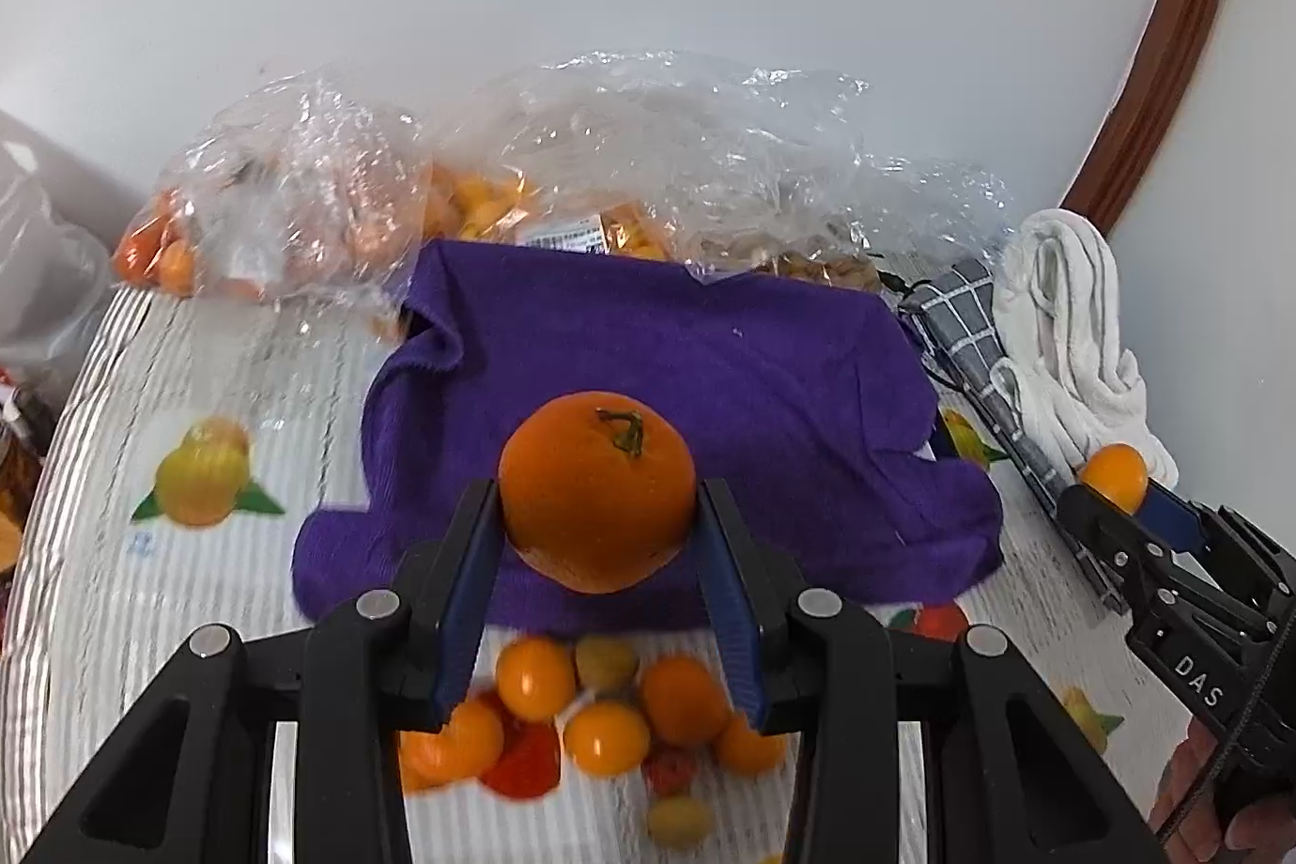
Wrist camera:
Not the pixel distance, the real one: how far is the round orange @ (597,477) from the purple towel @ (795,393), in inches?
10.9 inches
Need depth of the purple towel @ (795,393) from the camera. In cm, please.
35.2 centimetres
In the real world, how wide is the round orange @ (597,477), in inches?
1.5 inches
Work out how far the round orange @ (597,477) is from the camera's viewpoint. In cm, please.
10.5 centimetres
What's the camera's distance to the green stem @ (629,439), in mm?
110 millimetres
